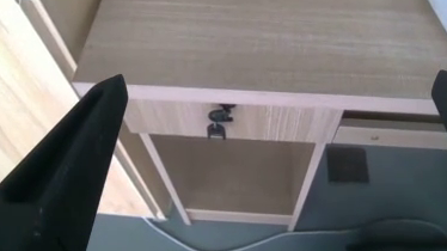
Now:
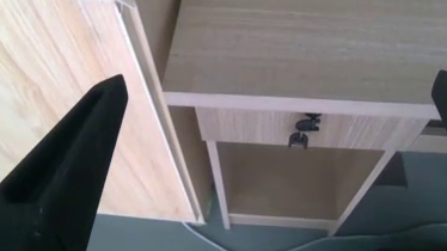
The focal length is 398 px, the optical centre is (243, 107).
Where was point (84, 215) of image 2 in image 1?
on the gripper
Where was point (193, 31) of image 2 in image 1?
[110, 24]
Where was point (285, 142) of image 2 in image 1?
[205, 134]
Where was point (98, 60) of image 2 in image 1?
[11, 51]
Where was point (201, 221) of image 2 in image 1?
[161, 217]
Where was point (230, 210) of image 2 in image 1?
[186, 206]
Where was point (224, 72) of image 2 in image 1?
[134, 63]
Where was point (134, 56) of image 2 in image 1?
[44, 47]
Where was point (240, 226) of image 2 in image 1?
[200, 222]
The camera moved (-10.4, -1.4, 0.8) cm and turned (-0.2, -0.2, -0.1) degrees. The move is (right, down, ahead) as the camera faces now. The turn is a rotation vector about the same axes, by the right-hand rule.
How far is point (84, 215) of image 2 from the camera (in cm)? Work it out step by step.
Match in image 1: it moves with the camera, so can't triangulate
Estimated depth ≈ 10.0 cm
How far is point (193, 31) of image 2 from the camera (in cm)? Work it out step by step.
Match in image 1: (110, 24)
Lens distortion: small
With the camera's turn undone = (110, 24) rotated by (0.2, 0.2, 0.1) degrees = (112, 22)
Disparity in x = 112 - 193 = -81 px
Pixels from centre = 112 - 243 = -131 px
Depth = (focal length * move right - pixels from centre * move ahead) / disparity = (398 * (-10.4) - (-131) * 0.8) / (-81) = (-4139.2 - (-104.8)) / (-81) = -4034.4 / (-81) = 49.8 cm
